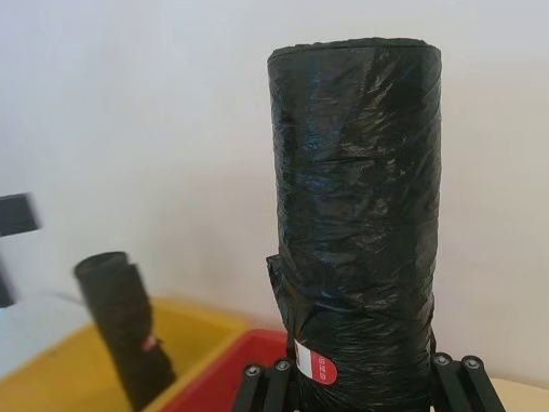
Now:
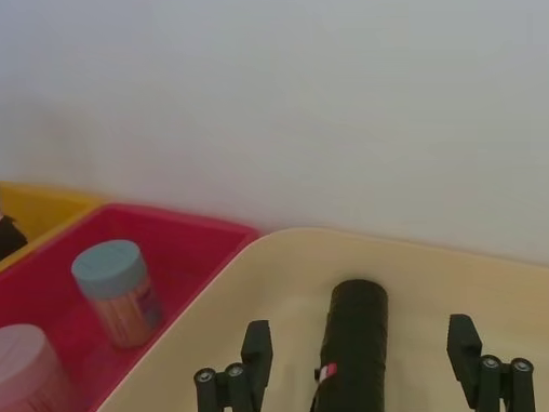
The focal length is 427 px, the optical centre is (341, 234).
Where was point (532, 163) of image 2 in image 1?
out of view
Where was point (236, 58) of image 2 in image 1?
hidden
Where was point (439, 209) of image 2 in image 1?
out of view
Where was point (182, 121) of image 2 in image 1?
hidden
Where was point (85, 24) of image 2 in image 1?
[267, 143]
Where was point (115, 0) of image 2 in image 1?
hidden
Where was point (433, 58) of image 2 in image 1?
out of view
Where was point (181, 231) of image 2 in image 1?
hidden
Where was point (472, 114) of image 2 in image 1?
out of view
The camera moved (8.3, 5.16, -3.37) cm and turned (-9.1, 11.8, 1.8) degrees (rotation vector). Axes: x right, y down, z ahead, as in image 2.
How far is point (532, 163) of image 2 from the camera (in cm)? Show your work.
In image 1: out of view, so can't triangulate
Depth by eye ≈ 30.0 cm
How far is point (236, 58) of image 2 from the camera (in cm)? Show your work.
In image 1: hidden, so can't triangulate
Depth by eye ≈ 34.0 cm
